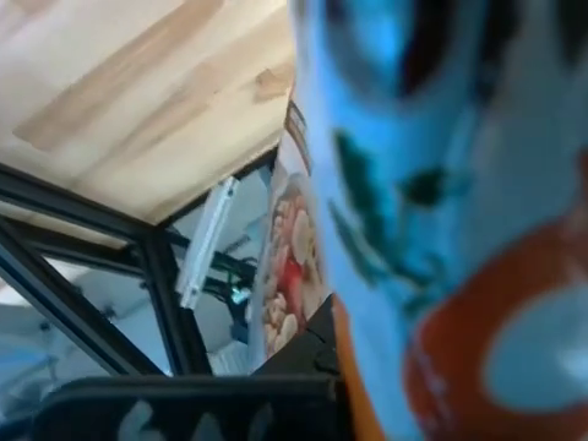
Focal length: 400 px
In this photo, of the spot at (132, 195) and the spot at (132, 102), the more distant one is the spot at (132, 195).
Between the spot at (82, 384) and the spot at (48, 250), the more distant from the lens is the spot at (48, 250).
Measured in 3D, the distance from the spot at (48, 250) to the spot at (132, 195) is 0.09 metres.
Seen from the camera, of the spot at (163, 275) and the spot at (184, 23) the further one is the spot at (163, 275).
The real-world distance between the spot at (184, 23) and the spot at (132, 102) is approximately 0.08 metres.
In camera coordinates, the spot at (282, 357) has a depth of 0.06 metres.
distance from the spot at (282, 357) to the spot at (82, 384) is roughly 0.03 metres
